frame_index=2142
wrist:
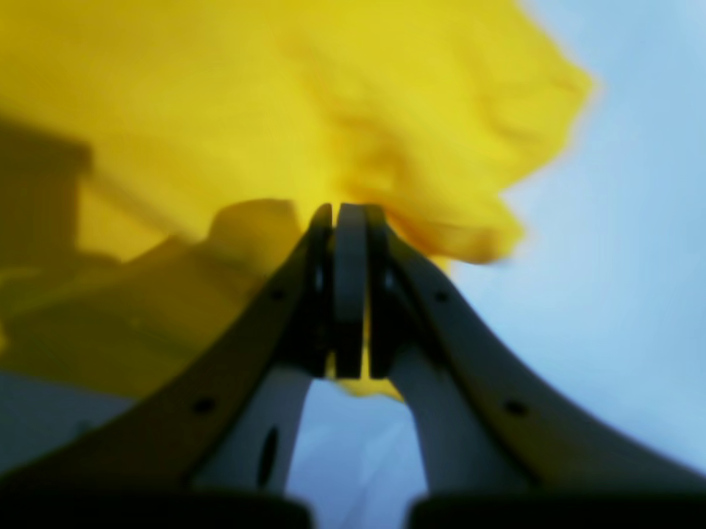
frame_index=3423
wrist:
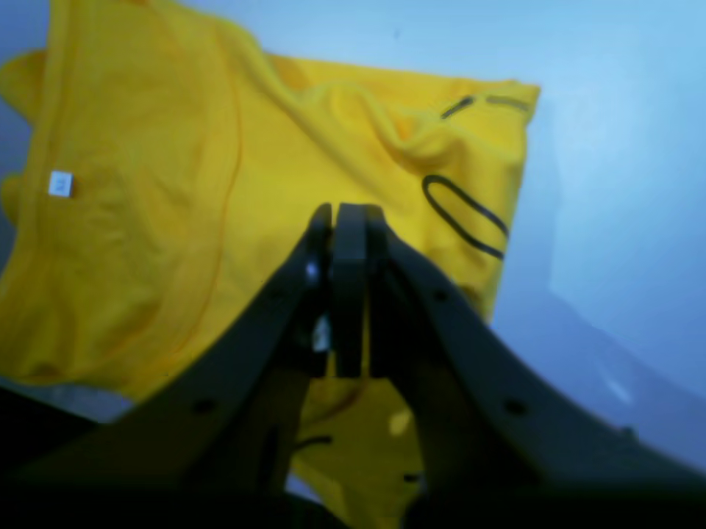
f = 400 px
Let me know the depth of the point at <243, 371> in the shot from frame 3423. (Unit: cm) 6.4 centimetres from the camera.
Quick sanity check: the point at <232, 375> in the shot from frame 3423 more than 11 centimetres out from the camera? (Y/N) N.
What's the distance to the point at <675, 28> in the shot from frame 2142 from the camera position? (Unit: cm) That's 20.8 centimetres.
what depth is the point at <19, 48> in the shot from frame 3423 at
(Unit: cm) 25.5 centimetres.
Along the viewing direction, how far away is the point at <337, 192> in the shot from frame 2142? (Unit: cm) Roughly 15.6 centimetres from the viewpoint.
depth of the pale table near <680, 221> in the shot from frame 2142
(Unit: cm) Roughly 27.1 centimetres.
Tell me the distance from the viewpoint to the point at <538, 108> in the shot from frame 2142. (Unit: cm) Depth: 18.4 centimetres.
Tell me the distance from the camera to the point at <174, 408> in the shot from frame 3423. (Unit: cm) 5.7 centimetres or so.
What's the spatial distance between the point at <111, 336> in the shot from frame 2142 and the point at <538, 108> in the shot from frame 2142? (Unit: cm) Best guess: 20.1 centimetres.
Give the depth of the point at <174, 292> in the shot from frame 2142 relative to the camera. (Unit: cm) That's 14.6 centimetres.
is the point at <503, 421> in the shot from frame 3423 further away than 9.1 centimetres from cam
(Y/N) N.
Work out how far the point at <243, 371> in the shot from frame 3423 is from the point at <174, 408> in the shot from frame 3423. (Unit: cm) Estimated: 1.1 centimetres.
